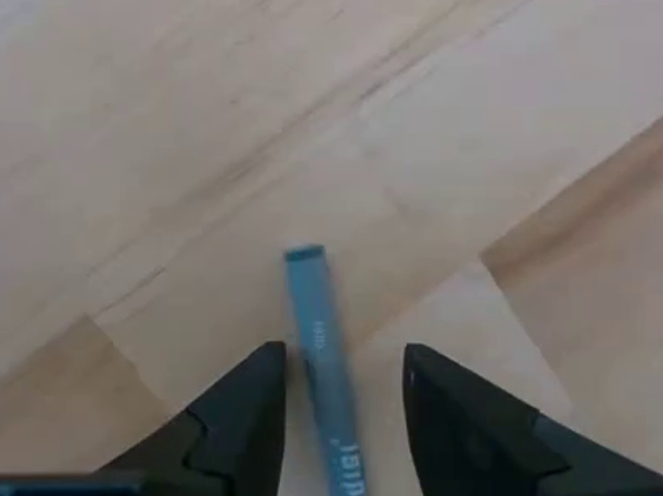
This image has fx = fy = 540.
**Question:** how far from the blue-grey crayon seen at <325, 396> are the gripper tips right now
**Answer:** About 9 millimetres straight-line.

